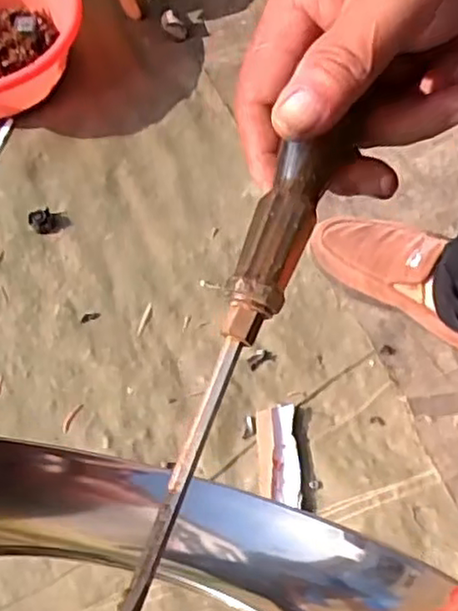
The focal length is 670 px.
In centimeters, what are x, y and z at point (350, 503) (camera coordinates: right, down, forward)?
(11.8, 19.3, 64.9)

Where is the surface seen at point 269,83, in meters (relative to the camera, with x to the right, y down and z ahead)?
(0.015, -0.085, 0.262)

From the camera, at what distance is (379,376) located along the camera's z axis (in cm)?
70.7

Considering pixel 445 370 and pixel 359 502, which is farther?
pixel 445 370

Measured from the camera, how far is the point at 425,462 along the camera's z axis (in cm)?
67.1

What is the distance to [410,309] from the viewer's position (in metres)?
0.73

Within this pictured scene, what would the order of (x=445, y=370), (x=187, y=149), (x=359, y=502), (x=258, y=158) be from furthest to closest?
(x=187, y=149) > (x=445, y=370) > (x=359, y=502) > (x=258, y=158)

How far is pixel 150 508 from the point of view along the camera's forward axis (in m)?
0.30

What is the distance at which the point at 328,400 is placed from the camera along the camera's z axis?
2.302 feet

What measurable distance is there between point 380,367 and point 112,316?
29.6 cm

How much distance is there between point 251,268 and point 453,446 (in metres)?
0.51

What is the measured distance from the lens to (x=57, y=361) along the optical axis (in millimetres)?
724

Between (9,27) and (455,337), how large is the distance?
0.68 meters

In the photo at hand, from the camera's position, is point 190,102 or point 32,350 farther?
point 190,102

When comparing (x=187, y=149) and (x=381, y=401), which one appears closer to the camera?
(x=381, y=401)

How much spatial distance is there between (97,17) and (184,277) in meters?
0.39

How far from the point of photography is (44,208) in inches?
31.29

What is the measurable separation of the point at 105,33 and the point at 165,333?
42.9 centimetres

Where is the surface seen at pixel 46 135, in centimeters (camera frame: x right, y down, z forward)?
(-23.7, -21.9, 86.2)

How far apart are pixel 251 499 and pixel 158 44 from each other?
73.0 cm

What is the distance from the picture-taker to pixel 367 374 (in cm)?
70.6

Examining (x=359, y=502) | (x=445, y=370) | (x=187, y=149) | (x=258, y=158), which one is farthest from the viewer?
(x=187, y=149)

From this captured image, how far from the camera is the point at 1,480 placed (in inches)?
11.00
